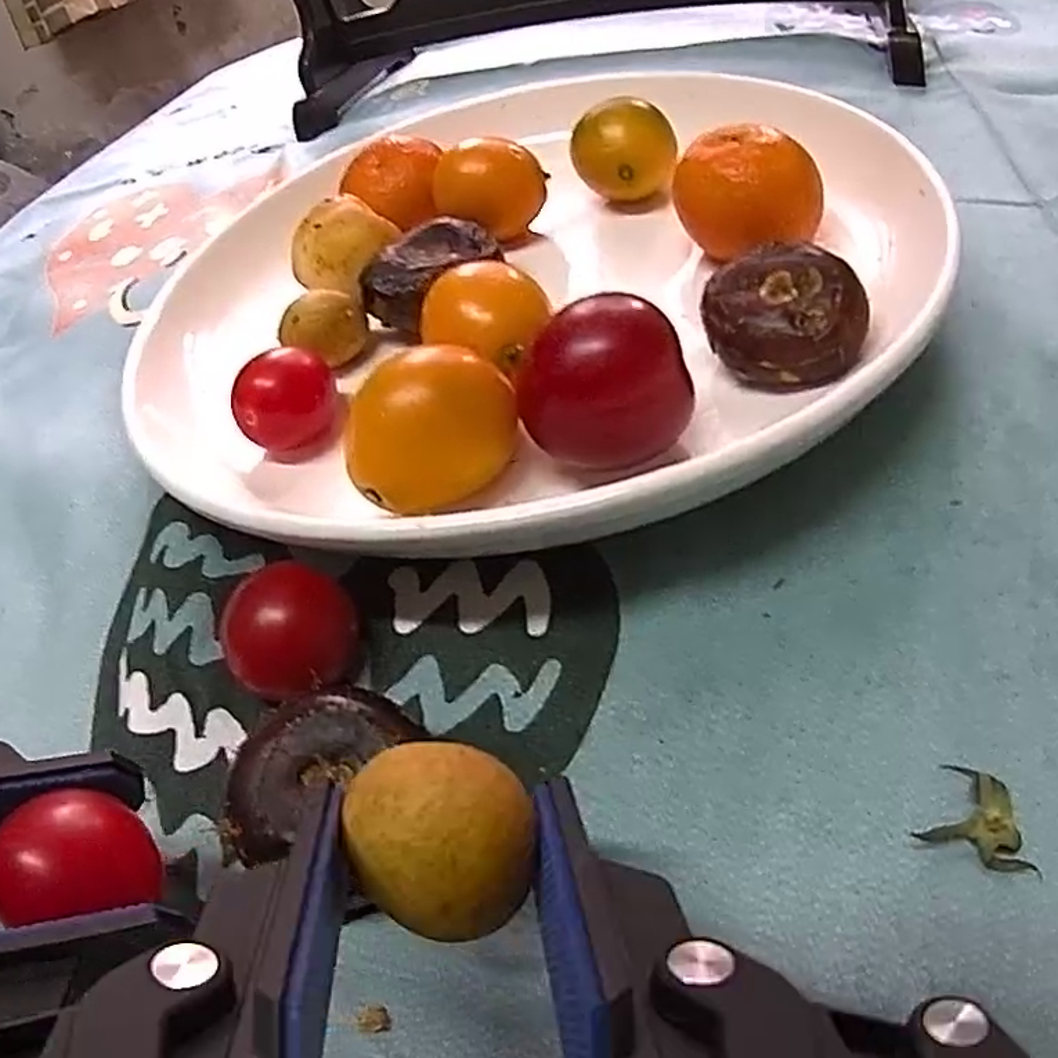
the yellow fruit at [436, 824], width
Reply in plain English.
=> The span of the yellow fruit at [436, 824] from edge to edge is 25 mm.
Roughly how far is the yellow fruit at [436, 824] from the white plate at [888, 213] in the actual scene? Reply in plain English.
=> Between the yellow fruit at [436, 824] and the white plate at [888, 213], the distance is 219 mm.
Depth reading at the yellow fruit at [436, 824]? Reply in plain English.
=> From the lens, the yellow fruit at [436, 824] is about 105 mm away.
